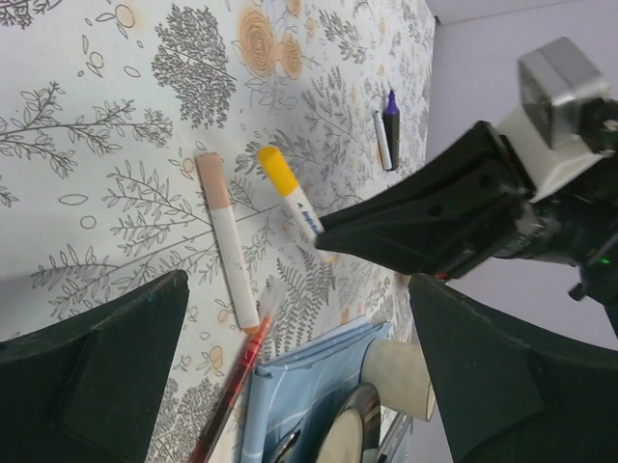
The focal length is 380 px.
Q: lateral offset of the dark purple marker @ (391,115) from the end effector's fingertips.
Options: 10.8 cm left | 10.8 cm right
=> 10.8 cm right
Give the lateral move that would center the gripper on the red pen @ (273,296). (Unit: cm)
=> 2.0 cm left.
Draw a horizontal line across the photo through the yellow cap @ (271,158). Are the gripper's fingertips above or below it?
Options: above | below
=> below
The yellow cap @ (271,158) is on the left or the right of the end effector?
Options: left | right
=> left
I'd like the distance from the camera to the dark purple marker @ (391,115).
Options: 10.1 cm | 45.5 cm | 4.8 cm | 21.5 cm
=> 45.5 cm
